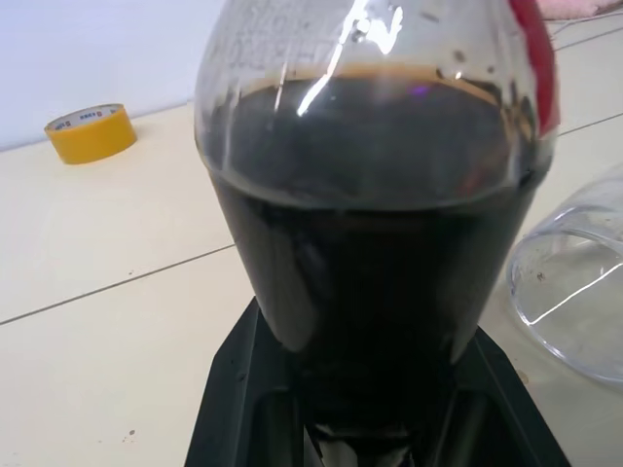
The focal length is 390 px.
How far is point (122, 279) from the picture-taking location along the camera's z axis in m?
0.23

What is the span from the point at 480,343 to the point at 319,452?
0.04 m

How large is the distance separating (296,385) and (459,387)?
2.7 centimetres

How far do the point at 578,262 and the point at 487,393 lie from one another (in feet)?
0.47

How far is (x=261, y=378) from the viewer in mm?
62

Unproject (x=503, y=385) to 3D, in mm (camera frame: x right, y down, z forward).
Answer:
(32, 25, 65)

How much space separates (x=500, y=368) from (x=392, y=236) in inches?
1.33

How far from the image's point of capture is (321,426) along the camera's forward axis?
0.07 m

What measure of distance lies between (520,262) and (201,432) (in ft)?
0.53

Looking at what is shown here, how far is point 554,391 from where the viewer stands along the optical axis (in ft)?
0.44

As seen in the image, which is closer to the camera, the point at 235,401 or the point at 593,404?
the point at 235,401

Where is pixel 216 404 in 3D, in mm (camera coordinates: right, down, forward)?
(-15, 26, 59)

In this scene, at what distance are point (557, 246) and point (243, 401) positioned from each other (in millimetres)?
175

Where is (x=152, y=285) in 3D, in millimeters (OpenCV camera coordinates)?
(-93, 29, 221)

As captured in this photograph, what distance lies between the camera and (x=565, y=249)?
0.585 ft

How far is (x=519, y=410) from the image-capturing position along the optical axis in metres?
0.06

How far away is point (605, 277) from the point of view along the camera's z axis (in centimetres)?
16.5

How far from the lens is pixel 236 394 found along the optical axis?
6.0 cm

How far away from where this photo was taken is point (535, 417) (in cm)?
6.0
